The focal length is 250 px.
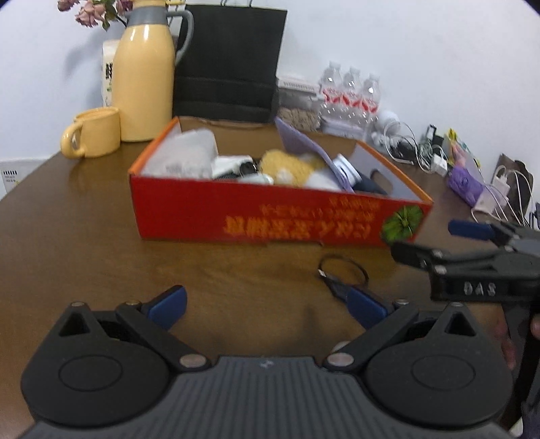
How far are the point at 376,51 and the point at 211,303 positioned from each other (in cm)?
78.3

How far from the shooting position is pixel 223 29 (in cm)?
45.3

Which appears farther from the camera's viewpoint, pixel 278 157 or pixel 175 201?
pixel 278 157

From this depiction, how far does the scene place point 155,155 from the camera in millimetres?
234

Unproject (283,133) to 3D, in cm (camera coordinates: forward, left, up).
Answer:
(31.6, -2.1, 12.1)

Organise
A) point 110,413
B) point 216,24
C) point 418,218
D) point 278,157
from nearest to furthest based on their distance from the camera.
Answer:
point 110,413 → point 418,218 → point 278,157 → point 216,24

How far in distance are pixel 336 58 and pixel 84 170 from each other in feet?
2.243

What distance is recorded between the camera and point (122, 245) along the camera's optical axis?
0.220 m

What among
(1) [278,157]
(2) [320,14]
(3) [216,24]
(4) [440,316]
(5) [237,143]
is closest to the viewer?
(4) [440,316]

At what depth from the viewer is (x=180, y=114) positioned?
56.3 cm

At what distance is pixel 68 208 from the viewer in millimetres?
249

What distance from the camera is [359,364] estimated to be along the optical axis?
58mm

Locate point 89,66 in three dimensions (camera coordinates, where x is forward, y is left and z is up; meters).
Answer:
(0.522, 0.563, 0.500)

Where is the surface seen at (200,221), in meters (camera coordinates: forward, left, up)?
(0.225, 0.062, 0.004)

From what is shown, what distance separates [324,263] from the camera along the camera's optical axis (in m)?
0.247

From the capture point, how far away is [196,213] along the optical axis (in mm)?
218

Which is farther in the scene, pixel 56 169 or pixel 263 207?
pixel 56 169

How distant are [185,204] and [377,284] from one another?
0.659 ft

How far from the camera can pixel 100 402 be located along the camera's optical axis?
3.6cm

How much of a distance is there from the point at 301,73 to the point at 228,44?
0.233 metres

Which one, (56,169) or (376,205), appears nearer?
(376,205)

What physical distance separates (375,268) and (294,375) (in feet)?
0.748

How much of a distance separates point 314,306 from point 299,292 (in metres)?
0.019
